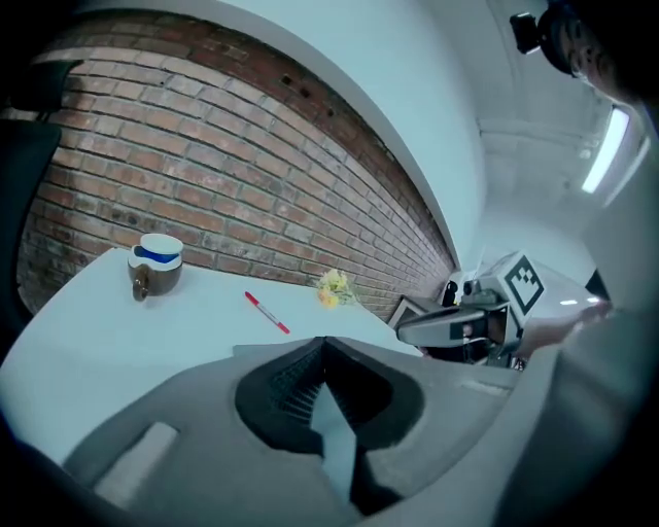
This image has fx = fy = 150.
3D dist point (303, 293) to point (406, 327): 363 millimeters
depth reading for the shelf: Not in the image
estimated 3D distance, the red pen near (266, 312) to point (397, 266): 1009 millimeters
